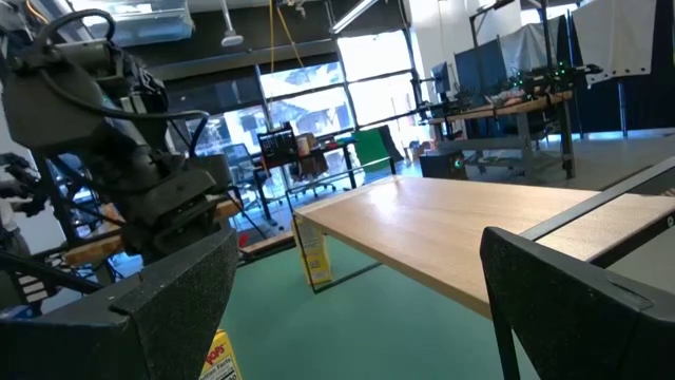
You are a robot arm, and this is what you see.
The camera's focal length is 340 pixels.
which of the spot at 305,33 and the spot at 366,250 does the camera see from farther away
the spot at 305,33
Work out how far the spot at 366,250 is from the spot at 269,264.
about 0.47 m
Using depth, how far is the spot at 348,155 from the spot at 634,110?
about 4.15 m
